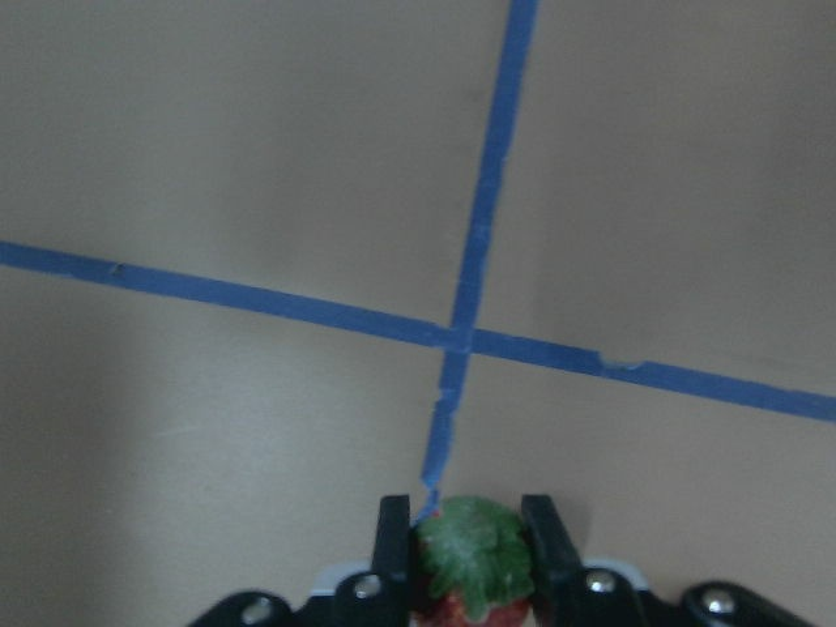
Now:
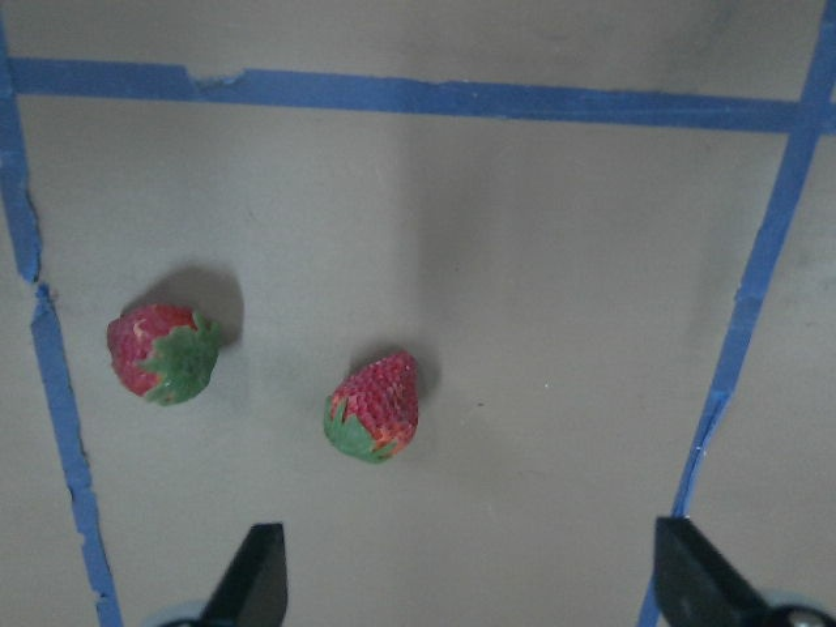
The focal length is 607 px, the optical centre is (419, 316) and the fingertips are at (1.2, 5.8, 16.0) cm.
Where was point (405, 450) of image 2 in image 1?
out of view
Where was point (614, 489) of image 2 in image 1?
out of view
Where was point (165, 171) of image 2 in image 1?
[560, 420]
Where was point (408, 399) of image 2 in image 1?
out of view
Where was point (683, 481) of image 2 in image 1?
out of view
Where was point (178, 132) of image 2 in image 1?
[580, 396]
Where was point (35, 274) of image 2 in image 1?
[434, 481]
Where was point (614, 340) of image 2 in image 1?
out of view
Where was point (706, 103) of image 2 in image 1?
out of view
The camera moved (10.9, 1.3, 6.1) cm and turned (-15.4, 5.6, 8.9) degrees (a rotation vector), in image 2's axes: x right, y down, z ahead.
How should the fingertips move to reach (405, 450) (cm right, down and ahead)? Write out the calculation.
In image 1: out of view, so can't triangulate
Depth ≈ 23.2 cm
Right of the camera = (x - centre x) × depth / focal length = (405 - 419) × 23.2 / 607 = -0.5 cm
Down from the camera = (y - centre y) × depth / focal length = (450 - 316) × 23.2 / 607 = 5.1 cm
Offset = (right, down, depth) - fingertips = (-0.5, 5.1, 23.2) - (1.2, 5.8, 16.0) = (-1.7, -0.7, 7.2) cm
If I closed now, would that point be between the fingertips? no
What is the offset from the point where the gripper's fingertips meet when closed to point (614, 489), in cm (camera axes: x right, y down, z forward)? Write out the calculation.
In image 1: out of view, so can't triangulate
Depth ≈ 24.6 cm
Right of the camera = (x - centre x) × depth / focal length = (614 - 419) × 24.6 / 607 = 7.9 cm
Down from the camera = (y - centre y) × depth / focal length = (489 - 316) × 24.6 / 607 = 7.0 cm
Offset = (right, down, depth) - fingertips = (7.9, 7.0, 24.6) - (1.2, 5.8, 16.0) = (6.7, 1.2, 8.6) cm
If I closed now, would that point be between the fingertips? no
